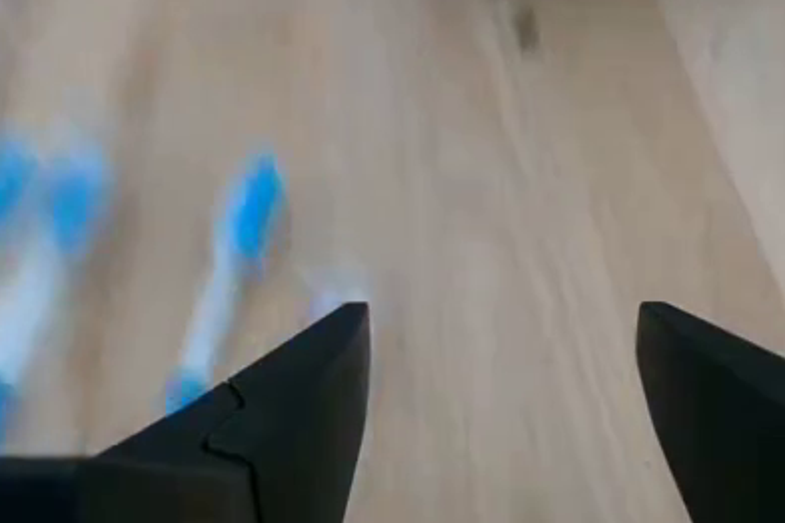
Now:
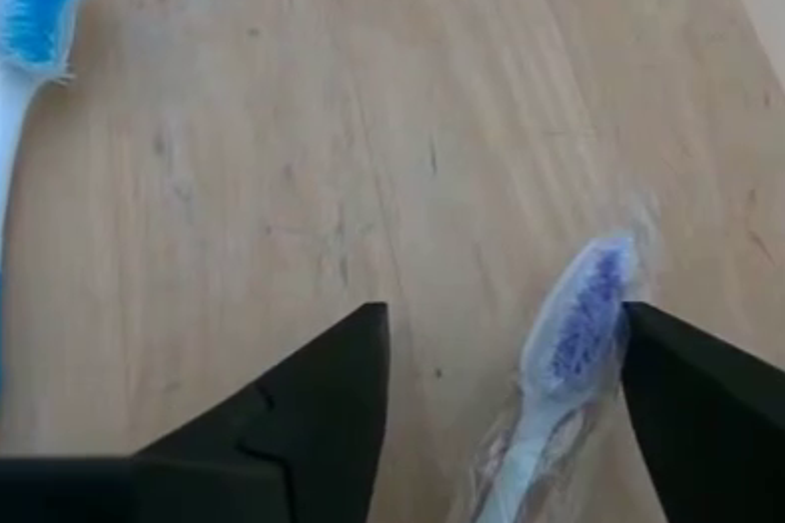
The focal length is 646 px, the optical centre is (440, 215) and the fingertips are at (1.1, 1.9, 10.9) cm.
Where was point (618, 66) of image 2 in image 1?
[646, 269]
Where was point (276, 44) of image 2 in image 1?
[402, 241]
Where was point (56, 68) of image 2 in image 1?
[259, 252]
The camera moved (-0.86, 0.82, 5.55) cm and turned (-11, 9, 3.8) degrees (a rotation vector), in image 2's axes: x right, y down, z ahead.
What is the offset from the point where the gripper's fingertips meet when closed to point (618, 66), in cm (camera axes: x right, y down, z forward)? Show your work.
Match in image 1: (646, 269)
Lens distortion: small
Corrected for the turn = (646, 269) rotated by (11, -9, -3.8) degrees = (538, 135)
Disparity in x = 538 - 618 = -80 px
Pixels from centre = 538 - 440 = 98 px
Depth = (focal length * move right - pixels from centre * move ahead) / disparity = (646 * (-0.86) - 98 * 5.55) / (-80) = (-555.56 - 543.9) / (-80) = -1099.46 / (-80) = 13.7 cm
Right of the camera = (x - centre x) * depth / focal length = (618 - 440) * 13.7 / 646 = 3.8 cm
Down from the camera = (y - centre y) * depth / focal length = (66 - 215) * 13.7 / 646 = -3.2 cm
Offset = (right, down, depth) - fingertips = (3.8, -3.2, 13.7) - (1.1, 1.9, 10.9) = (2.7, -5.1, 2.8) cm
Between the fingers? no
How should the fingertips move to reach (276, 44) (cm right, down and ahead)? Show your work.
Match in image 1: (402, 241)
Lens distortion: small
Corrected for the turn = (402, 241) rotated by (11, -9, -3.8) degrees = (295, 121)
Disparity in y = 121 - 44 = 77 px
Pixels from centre = 121 - 215 = -94 px
Depth = (focal length * move down - pixels from centre * move ahead) / disparity = (646 * 0.82 - (-94) * 5.55) / 77 = (529.72 - (-521.7)) / 77 = 1051.42 / 77 = 13.7 cm
Right of the camera = (x - centre x) * depth / focal length = (276 - 440) * 13.7 / 646 = -3.5 cm
Down from the camera = (y - centre y) * depth / focal length = (44 - 215) * 13.7 / 646 = -3.6 cm
Offset = (right, down, depth) - fingertips = (-3.5, -3.6, 13.7) - (1.1, 1.9, 10.9) = (-4.6, -5.5, 2.8) cm
Between the fingers? no
